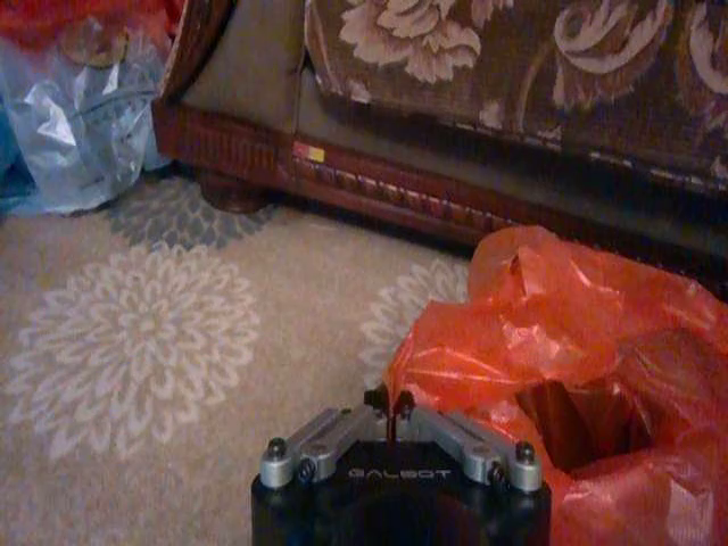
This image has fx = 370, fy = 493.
**Question:** How far from the camera would you say pixel x=712, y=282 is? No need to be exact.
**Answer:** Roughly 67 cm.

**Question:** Which is nearest the camera out of pixel x=273, y=43 and pixel x=164, y=383?
**Answer:** Pixel x=164, y=383 is nearer.

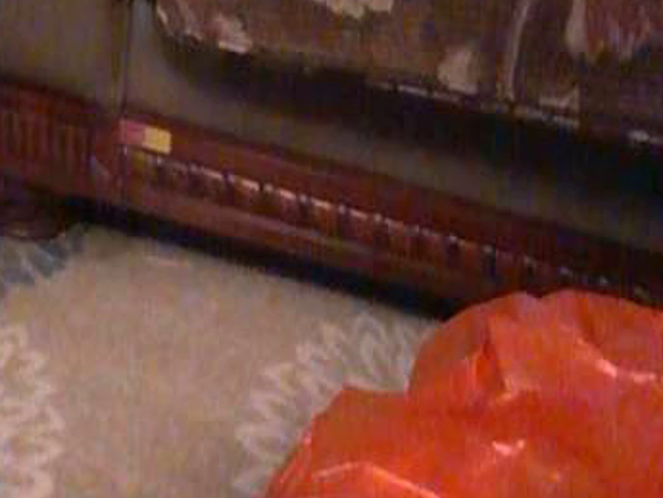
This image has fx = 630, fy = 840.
**Question:** How far from the camera would you say pixel x=49, y=2 is? No need to be exact.
**Answer:** Roughly 60 cm.

**Question:** Which is nearest the camera out of pixel x=381, y=348 and pixel x=650, y=106?
**Answer:** Pixel x=650, y=106 is nearer.

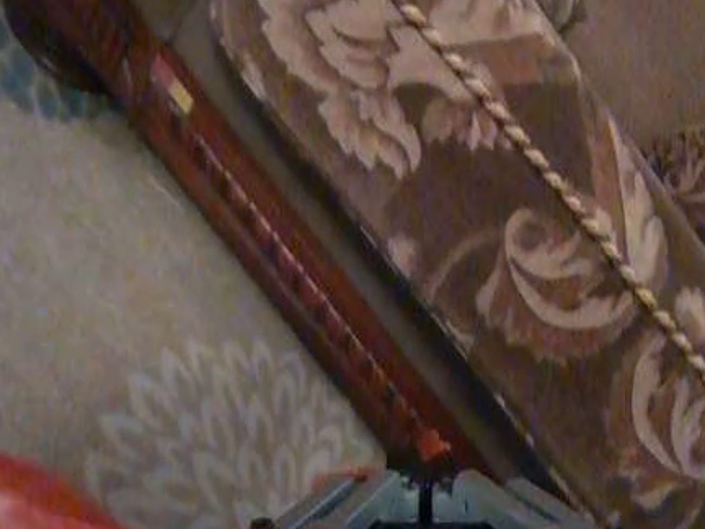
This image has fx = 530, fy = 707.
**Question:** How far from the camera would you say pixel x=669, y=482 is? No need to be exact.
**Answer:** Roughly 51 cm.

**Question:** Which is nearest the camera out of pixel x=333, y=322 and the sofa at x=550, y=247?
**Answer:** The sofa at x=550, y=247 is nearer.

